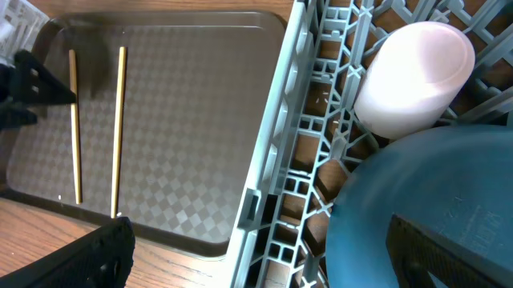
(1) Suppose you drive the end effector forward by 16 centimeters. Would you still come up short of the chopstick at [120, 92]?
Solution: yes
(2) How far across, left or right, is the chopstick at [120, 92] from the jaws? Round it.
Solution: left 19 centimeters
